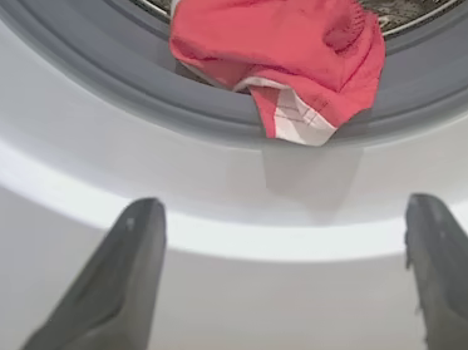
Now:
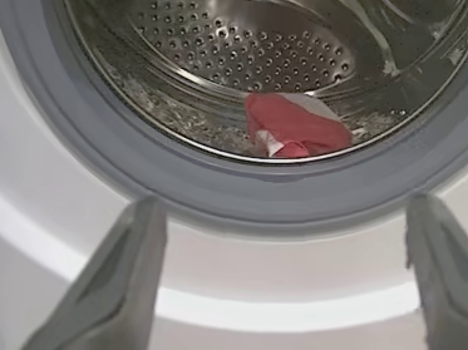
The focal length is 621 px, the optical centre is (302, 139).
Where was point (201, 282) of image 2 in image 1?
[182, 197]
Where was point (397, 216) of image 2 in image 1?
[436, 125]
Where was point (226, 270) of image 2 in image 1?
[214, 183]
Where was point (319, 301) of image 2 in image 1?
[329, 225]
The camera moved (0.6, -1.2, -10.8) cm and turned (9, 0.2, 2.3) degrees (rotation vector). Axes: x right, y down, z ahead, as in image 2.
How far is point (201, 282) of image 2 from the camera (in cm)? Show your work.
Same point in image 1: (182, 197)
Lens distortion: small
Without the rotation = (182, 197) rotated by (-9, -0.2, -2.3) degrees = (181, 303)
Disparity in y = 303 - 282 = 21 px
Pixels from centre = 303 - 139 = 164 px
Depth = (focal length * move down - pixels from centre * move ahead) / disparity = (621 * (-1.2) - 164 * (-10.8)) / 21 = (-745.2 - (-1771.2)) / 21 = 1026 / 21 = 48.9 cm
